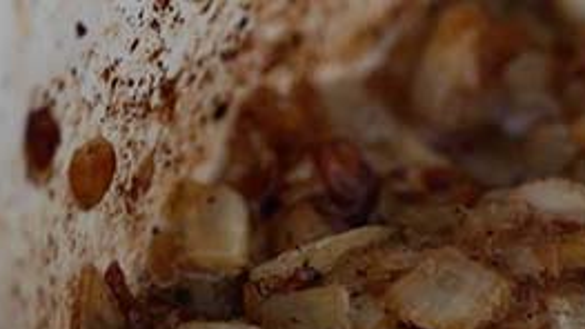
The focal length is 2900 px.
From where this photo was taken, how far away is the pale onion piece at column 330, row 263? 29.6 cm
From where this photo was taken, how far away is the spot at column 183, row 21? 31.3 cm
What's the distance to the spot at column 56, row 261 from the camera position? 29.4 cm
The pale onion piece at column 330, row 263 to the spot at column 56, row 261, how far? 2.8 cm
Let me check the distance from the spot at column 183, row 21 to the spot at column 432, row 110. 3.4 cm
